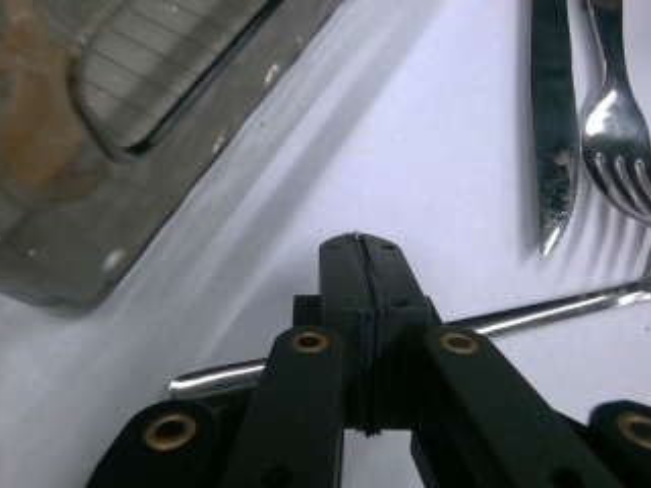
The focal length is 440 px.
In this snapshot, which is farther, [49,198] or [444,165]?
[444,165]

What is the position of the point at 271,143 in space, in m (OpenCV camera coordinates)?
(-0.016, -0.030, 0.133)

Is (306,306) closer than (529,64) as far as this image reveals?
Yes

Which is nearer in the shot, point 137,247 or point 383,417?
point 383,417

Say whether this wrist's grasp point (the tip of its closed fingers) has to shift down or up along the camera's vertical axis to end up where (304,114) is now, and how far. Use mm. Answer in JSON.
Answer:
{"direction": "up", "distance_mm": 47}

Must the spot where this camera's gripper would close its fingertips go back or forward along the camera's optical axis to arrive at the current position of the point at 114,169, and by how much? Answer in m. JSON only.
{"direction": "back", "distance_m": 0.025}

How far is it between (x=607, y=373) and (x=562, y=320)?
1.7cm

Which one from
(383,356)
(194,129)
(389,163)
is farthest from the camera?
(389,163)

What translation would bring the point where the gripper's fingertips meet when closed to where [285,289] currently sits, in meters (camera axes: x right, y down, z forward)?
(-0.019, 0.006, 0.005)

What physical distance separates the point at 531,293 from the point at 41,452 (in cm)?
13.0

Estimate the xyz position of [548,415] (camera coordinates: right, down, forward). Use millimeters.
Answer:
(27, 21, 53)

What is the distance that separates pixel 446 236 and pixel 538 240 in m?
0.03

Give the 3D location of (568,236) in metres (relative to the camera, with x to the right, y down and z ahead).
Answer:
(0.071, -0.002, 0.129)

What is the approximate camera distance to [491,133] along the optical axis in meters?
0.14

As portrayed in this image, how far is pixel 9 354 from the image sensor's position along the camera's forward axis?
0.11 metres

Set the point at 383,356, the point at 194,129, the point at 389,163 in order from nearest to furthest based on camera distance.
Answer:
the point at 383,356
the point at 194,129
the point at 389,163

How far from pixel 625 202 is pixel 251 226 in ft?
0.37

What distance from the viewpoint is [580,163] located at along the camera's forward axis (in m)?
0.14

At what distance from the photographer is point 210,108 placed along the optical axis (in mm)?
110

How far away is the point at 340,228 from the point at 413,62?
66 millimetres

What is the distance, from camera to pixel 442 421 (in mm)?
63

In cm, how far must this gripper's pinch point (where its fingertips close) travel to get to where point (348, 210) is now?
2.2

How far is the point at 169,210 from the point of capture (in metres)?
0.12

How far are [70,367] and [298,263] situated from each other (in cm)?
6.3

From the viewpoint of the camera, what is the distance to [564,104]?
0.465 ft

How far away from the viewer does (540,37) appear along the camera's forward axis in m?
0.15

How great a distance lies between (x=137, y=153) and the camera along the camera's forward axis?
92 millimetres
